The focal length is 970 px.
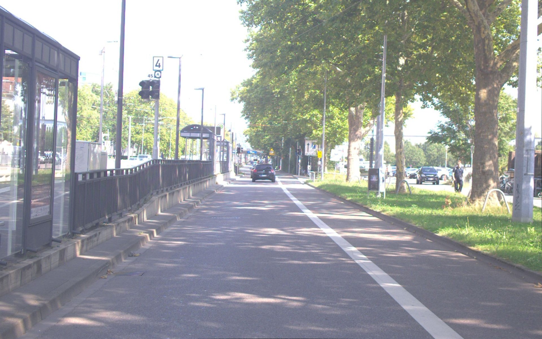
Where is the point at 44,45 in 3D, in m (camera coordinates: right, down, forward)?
(-2.60, -1.38, 11.19)

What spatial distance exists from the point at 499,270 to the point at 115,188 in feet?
23.0

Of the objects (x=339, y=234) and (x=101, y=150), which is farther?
(x=339, y=234)

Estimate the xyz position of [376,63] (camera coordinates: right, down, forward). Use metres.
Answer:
(4.45, -4.22, 40.13)

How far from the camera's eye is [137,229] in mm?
17854

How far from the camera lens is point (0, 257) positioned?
9632mm

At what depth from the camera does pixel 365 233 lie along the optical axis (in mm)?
19891

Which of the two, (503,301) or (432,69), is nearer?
(503,301)

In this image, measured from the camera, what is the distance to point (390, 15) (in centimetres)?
3268

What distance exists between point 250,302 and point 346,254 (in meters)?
5.42

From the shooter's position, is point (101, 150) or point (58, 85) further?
point (101, 150)

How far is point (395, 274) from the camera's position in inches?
492

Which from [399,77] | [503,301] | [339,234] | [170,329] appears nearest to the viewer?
[170,329]

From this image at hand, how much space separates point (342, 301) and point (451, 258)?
502 cm

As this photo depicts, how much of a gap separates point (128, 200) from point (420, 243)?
564cm

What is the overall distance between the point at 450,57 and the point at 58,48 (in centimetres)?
3032

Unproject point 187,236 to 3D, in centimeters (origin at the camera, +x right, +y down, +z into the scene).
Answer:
(-156, 133, 1841)

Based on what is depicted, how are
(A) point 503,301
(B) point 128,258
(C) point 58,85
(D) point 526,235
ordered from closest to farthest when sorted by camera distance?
(A) point 503,301, (C) point 58,85, (B) point 128,258, (D) point 526,235

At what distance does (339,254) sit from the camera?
597 inches

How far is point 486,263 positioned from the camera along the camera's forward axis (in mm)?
14238

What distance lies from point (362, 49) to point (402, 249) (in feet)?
79.4

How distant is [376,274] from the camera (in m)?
12.6

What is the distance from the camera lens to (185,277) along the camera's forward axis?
12118mm
